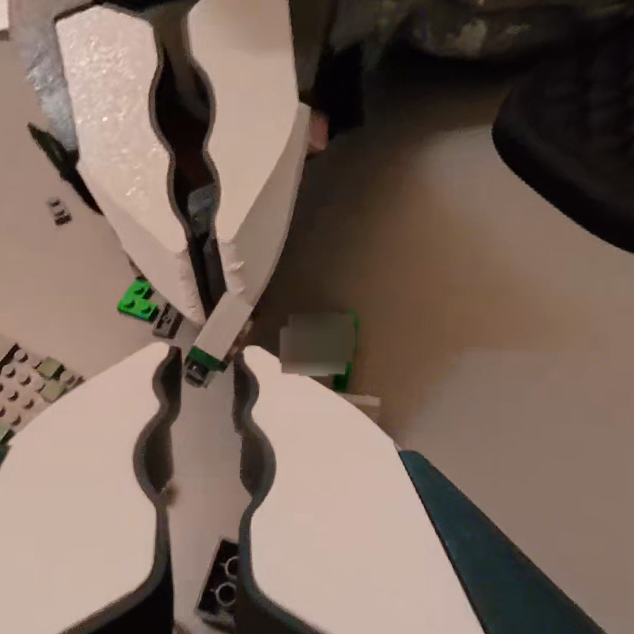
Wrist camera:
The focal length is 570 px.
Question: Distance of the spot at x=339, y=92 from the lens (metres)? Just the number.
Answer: 0.252

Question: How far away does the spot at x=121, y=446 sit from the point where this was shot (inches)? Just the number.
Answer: 3.4

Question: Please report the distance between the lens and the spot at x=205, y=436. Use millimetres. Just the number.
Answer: 200

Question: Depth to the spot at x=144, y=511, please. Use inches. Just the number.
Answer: 3.0

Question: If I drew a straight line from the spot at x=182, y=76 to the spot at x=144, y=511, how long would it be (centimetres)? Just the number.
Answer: 15.1

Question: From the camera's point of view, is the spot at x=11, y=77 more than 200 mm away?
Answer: Yes.

